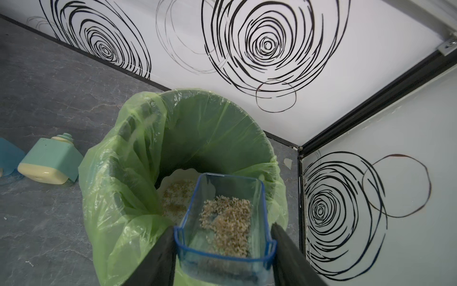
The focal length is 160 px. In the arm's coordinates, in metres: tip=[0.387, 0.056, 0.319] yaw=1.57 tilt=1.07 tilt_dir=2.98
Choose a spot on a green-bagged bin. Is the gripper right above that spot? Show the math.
Green-bagged bin: at (205, 104)
Where the gripper would land: (184, 248)
Error right in the picture ≈ -0.011 m, ignoring height (the point only appears right of the landing spot because of the viewpoint)
Error up in the picture ≈ 0.171 m
Picture right, in the arm's axes = (cos(yaw), sin(yaw)) = (cos(1.57), sin(1.57)) = (0.001, 1.000)
Picture up, in the arm's axes = (-sin(yaw), cos(yaw)) = (-1.000, 0.001)
Move = error right · picture right + error up · picture up = -0.011 · (0.001, 1.000) + 0.171 · (-1.000, 0.001) = (-0.171, -0.011) m
Goal = tip + move = (0.387, 0.056) + (-0.171, -0.011) = (0.216, 0.045) m
Distance to move = √((-0.171)² + (-0.011)²) = 0.171 m
Lined up (within 0.02 m)? 0.171 ≥ 0.02, so no
